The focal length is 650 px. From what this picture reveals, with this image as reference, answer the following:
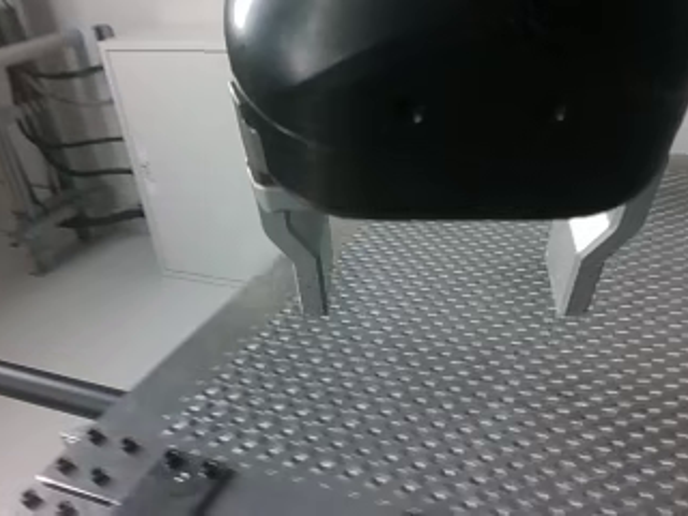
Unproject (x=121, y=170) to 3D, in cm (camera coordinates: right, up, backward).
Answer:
(-73.8, 28.9, -225.7)

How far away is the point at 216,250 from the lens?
1952 mm

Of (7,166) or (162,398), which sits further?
(7,166)

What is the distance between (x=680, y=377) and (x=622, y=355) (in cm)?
4.5

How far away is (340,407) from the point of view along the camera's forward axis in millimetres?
484

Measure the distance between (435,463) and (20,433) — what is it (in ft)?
4.90

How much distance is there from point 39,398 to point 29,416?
124.1 cm

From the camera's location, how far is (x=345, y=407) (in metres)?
0.48

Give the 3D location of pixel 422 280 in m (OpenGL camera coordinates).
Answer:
(0.076, -0.022, -0.632)

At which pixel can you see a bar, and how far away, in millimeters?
(16, 381), 593 millimeters

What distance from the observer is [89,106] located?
2.26 metres

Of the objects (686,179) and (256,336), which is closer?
(256,336)

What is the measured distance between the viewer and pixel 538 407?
1.515 feet

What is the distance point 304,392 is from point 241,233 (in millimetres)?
1407

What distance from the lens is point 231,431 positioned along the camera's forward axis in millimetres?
474

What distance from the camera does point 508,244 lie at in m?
0.68

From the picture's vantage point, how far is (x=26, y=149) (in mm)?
2226

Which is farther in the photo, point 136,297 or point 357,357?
point 136,297
